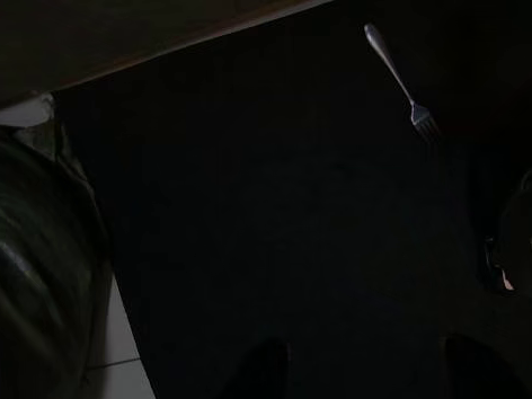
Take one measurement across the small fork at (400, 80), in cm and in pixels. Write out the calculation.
True span ≈ 17.1 cm
Endpoints: (369, 24), (436, 144)
Span in pixels = √((436 − 369)² + (144 − 24)²) = 137 px
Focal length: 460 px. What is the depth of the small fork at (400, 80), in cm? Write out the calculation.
Depth = focal length × true span / span in pixels = 460 × 17.1 / 137 = 57.4 cm
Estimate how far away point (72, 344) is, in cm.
64.1
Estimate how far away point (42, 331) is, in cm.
58.5
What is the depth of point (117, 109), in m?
0.647
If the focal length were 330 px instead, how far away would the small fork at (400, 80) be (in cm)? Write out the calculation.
Depth = focal length × true span / span in pixels = 330 × 17.1 / 137 = 41.2 cm
